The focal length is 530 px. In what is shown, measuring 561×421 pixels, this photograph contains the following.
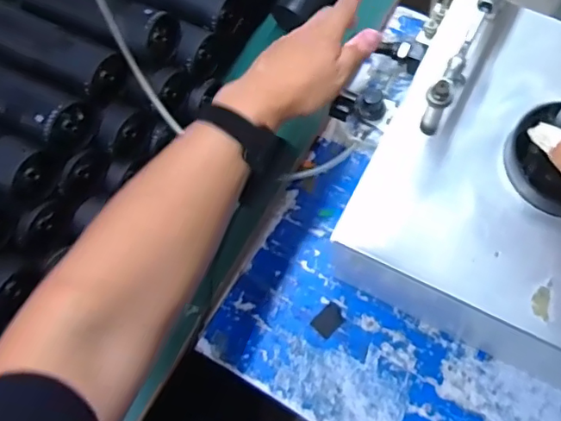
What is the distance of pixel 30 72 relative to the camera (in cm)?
53.6

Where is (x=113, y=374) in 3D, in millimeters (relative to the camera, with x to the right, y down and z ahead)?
(-102, 101, 366)

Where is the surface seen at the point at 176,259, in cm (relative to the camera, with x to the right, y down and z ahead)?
(-7.0, 3.2, 39.1)

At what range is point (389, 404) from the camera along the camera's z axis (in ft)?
1.794

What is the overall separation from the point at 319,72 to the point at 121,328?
0.254m

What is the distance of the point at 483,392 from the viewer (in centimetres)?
53.6

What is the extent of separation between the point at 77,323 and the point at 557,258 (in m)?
0.352

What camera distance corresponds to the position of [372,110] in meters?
0.502

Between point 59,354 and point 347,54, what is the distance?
1.058 ft

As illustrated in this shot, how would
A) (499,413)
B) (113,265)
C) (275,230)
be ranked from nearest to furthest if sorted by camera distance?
(113,265) → (499,413) → (275,230)

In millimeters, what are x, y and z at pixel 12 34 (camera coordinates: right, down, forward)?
(-258, -175, 540)

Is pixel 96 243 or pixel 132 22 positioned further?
pixel 132 22

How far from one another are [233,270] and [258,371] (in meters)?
0.107

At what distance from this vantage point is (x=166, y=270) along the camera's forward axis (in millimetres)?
387

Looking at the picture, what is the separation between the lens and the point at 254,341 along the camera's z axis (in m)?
0.580

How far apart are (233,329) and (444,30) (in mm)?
375

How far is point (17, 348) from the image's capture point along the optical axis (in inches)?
13.63

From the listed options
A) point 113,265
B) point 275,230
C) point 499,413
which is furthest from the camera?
point 275,230

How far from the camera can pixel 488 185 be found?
438 mm

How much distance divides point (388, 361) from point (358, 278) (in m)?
0.089

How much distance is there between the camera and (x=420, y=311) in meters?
0.571

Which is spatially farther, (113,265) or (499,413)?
(499,413)
